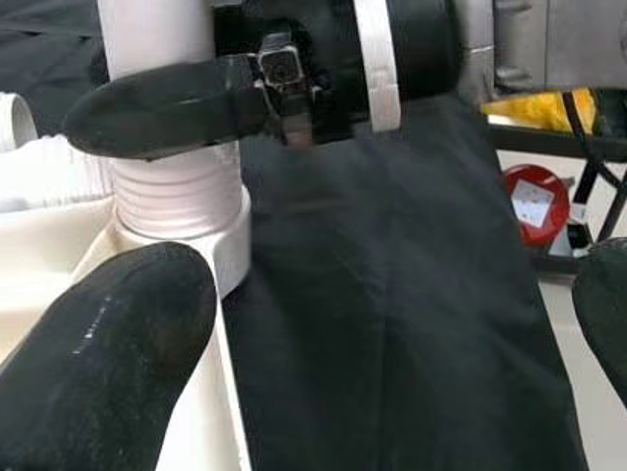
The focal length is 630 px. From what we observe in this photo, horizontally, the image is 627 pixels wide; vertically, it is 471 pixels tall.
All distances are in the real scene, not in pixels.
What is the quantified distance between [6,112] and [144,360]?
0.27 m

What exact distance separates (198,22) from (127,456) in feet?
0.61

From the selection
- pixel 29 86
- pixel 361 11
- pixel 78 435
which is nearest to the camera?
pixel 78 435

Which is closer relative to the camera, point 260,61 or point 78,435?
point 78,435

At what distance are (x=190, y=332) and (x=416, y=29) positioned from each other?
153 mm

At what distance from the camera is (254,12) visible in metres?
0.22

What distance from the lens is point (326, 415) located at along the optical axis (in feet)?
0.74

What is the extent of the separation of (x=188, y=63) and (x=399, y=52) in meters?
0.08

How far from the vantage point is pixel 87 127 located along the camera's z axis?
225 millimetres

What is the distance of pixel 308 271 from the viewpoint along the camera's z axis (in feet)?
0.94

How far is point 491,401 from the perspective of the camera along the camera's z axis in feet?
0.75

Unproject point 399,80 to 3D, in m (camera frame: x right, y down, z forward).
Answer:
(0.031, -0.054, 0.214)

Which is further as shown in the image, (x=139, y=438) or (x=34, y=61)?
(x=34, y=61)

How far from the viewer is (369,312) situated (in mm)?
265

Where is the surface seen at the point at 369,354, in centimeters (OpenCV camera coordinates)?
(2.3, 4.8, 24.7)

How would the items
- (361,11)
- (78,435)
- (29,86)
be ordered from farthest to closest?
(29,86)
(361,11)
(78,435)

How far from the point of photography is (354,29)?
0.681ft

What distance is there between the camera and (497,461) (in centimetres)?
20.9

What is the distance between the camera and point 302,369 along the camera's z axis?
0.24 metres

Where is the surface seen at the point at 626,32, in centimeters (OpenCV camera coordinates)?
(10.3, -6.7, 19.6)

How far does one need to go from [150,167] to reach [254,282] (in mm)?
72

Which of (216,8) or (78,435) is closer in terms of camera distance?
(78,435)

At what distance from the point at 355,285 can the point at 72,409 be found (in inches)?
8.74
